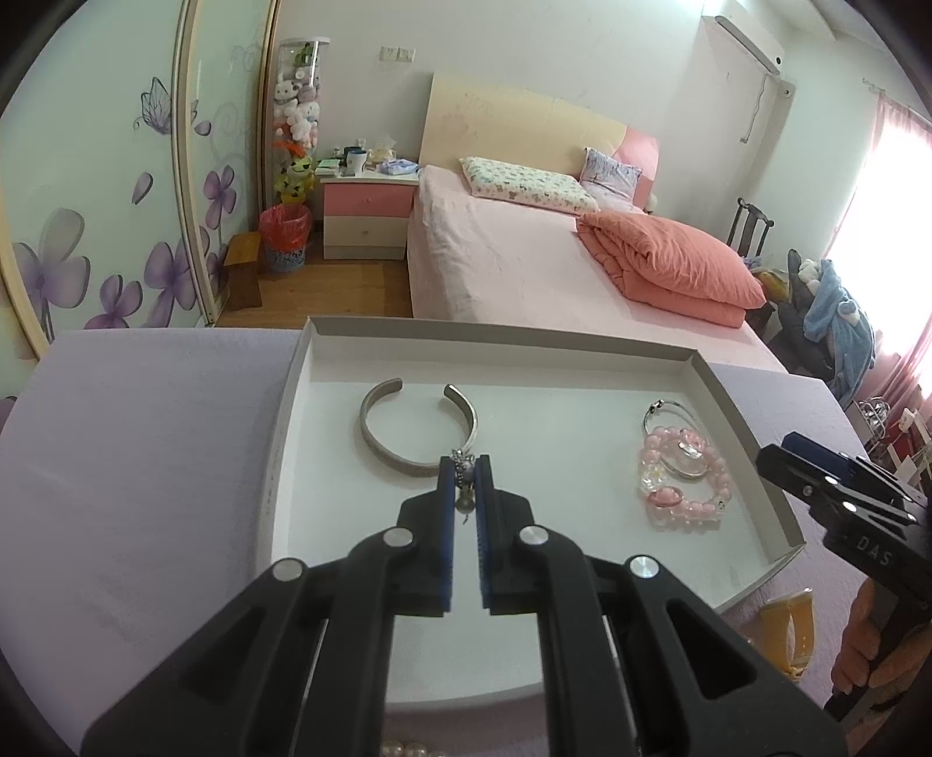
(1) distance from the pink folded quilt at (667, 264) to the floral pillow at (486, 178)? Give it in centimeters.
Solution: approx 90.7 centimeters
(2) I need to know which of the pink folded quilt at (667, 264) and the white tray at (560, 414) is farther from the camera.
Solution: It's the pink folded quilt.
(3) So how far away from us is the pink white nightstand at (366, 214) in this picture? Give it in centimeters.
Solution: The camera is 156.4 centimeters from the pink white nightstand at (366, 214).
